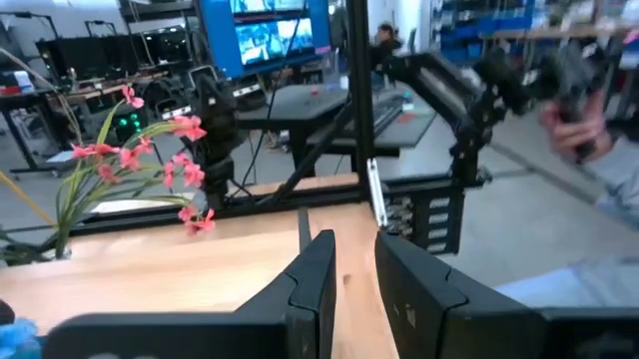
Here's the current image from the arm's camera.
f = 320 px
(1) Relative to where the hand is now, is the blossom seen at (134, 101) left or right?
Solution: left
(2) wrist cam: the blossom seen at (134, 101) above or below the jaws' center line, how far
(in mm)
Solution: 11 mm up
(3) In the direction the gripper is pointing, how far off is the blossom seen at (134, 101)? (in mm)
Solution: 355 mm
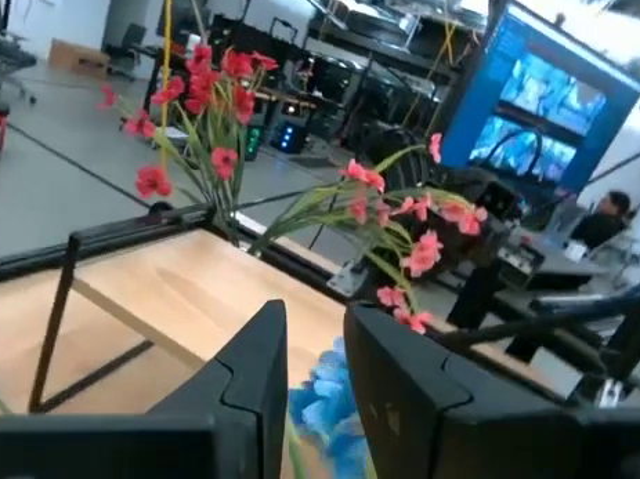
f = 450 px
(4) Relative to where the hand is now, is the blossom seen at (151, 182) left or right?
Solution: left
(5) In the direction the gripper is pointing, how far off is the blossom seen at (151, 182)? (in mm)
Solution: 330 mm
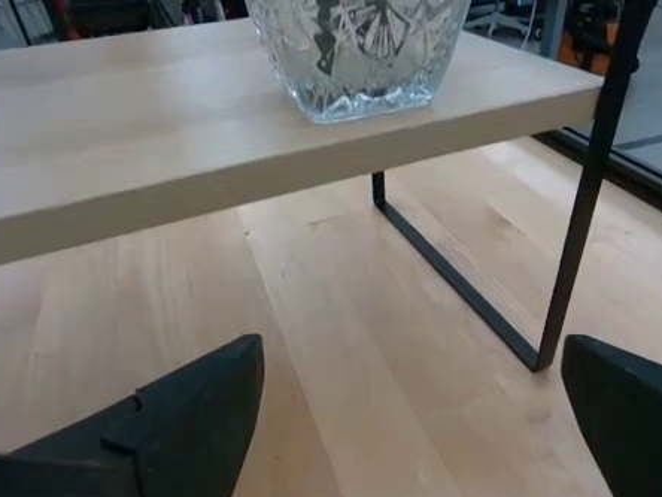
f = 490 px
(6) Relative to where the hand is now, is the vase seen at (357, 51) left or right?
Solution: left
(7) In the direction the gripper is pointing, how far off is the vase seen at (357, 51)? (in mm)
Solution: 49 mm
